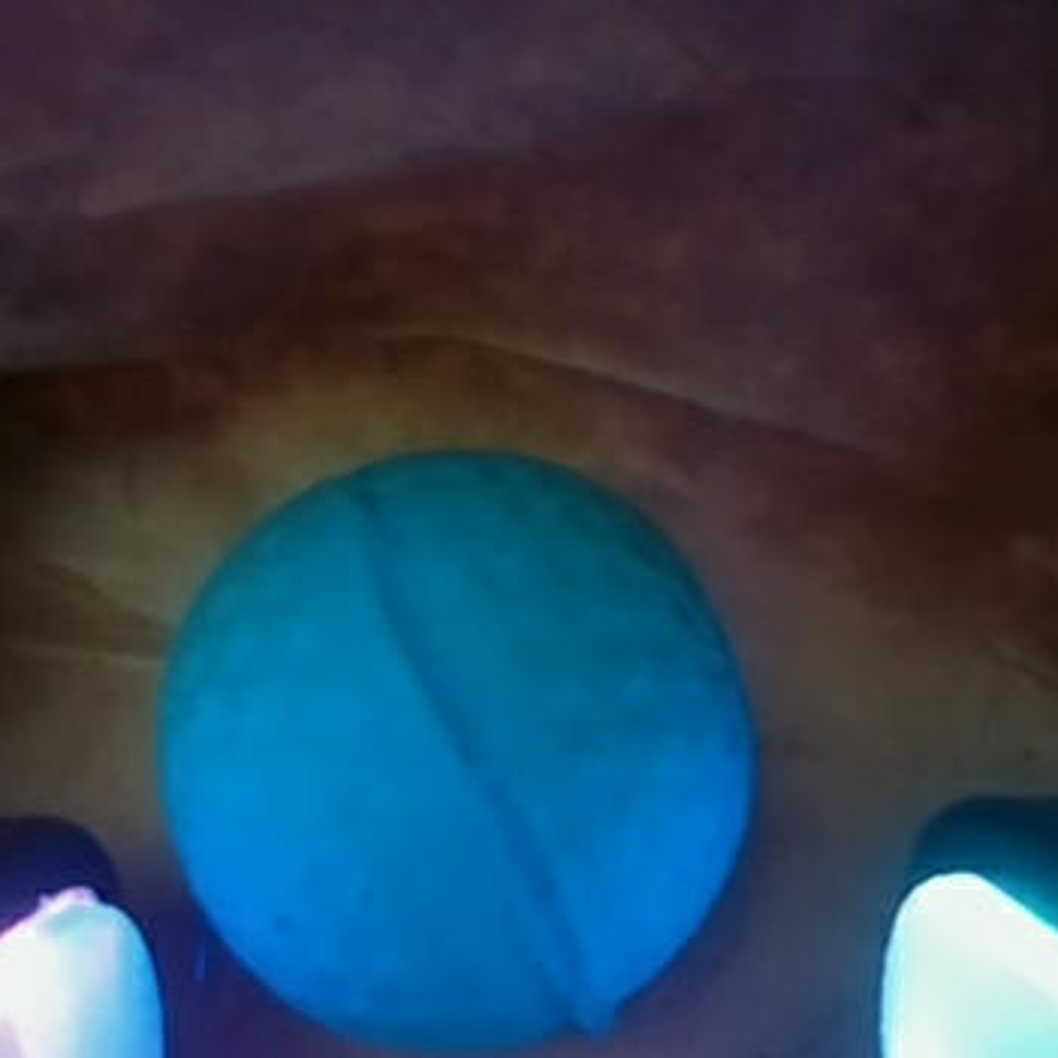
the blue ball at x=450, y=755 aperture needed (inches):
1.5
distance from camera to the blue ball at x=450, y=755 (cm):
5.5
